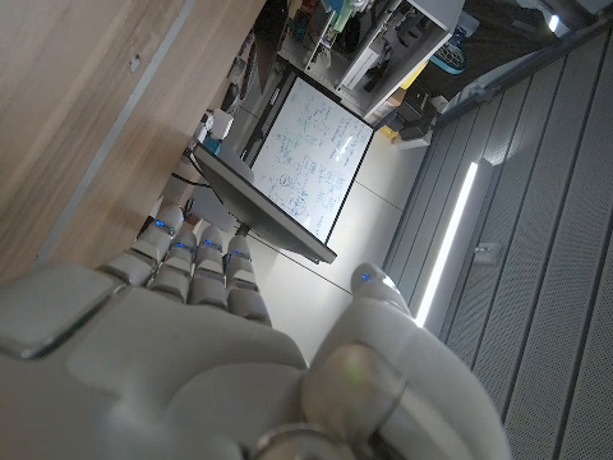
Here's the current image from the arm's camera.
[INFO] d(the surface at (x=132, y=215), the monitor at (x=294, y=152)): 4.9 ft
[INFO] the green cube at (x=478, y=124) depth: not in frame
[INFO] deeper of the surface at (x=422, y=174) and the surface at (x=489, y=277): the surface at (x=422, y=174)
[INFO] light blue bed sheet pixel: not in the image
